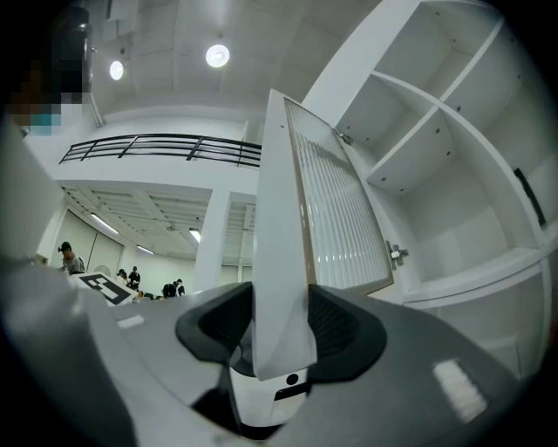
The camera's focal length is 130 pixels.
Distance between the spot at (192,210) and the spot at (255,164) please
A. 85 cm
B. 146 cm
B
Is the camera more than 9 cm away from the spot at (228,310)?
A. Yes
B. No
B
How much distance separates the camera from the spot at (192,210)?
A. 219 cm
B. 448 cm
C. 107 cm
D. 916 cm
A
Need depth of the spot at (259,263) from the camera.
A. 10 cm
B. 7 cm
A
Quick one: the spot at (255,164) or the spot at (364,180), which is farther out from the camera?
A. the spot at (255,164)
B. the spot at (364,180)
A
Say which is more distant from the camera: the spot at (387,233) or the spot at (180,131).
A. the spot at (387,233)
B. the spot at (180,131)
B
